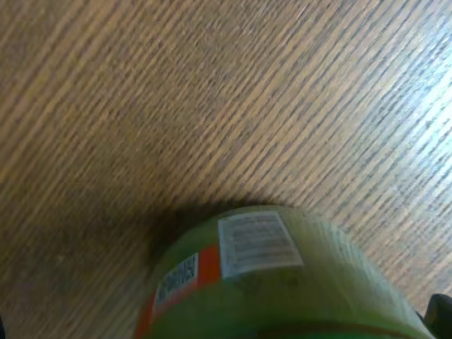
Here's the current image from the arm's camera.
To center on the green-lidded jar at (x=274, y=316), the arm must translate right.
